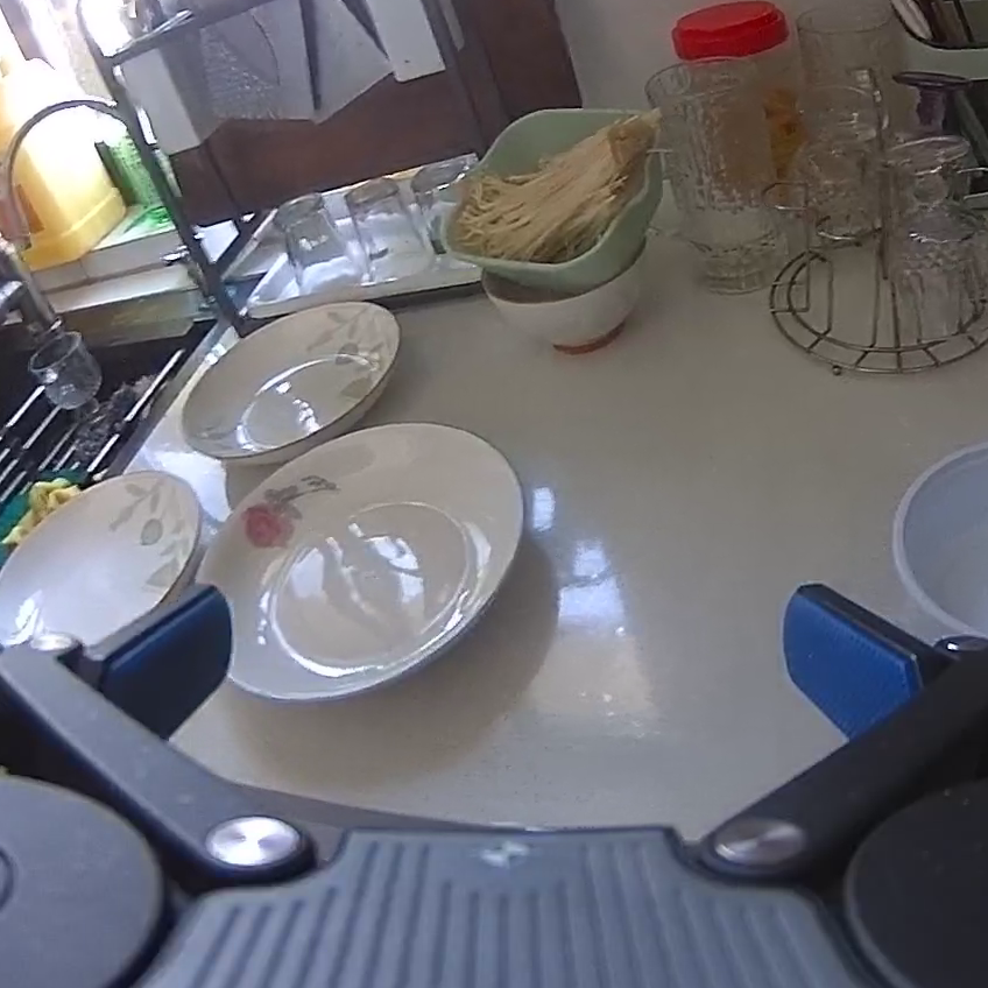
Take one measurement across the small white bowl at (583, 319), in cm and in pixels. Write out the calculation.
Actual size ≈ 9.2 cm
Opposite edges: (502, 317), (638, 297)
Size in the image = √((638 − 502)² + (317 − 297)²) = 137 px
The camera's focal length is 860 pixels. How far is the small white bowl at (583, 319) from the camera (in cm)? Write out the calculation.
Distance = focal length × actual size / size in the image = 860 × 9.2 / 137 = 57.8 cm
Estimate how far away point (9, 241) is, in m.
1.00
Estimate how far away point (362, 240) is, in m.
0.77
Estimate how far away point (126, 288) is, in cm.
100.3
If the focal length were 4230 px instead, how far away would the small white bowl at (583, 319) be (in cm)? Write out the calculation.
Distance = focal length × actual size / size in the image = 4230 × 9.2 / 137 = 284.1 cm
